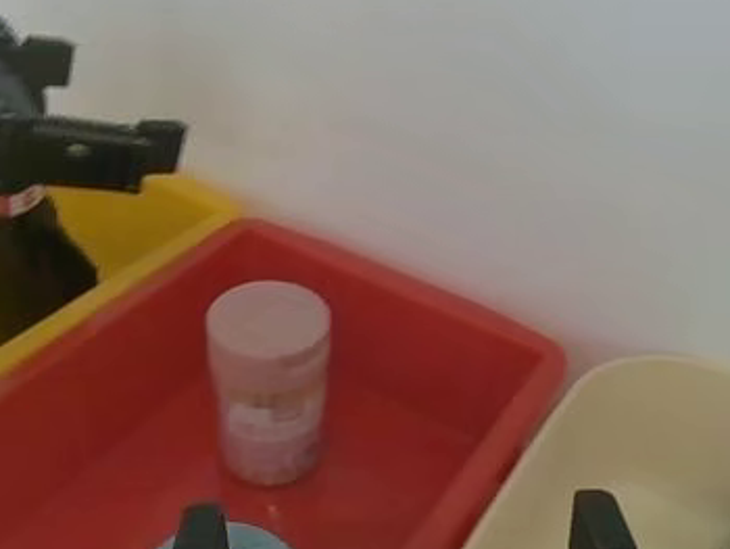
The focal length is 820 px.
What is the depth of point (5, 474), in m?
0.320
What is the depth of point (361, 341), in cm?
40.2
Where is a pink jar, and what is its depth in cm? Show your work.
Location: (268, 326)
Edges: (269, 282), (269, 485)
Span in the image = 485 - 282 = 203 px
Actual span ≈ 8.9 cm
Distance from the camera = focal length · actual span / span in the image = 820 · 8.9 / 203 = 36.0 cm
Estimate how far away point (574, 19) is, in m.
0.305
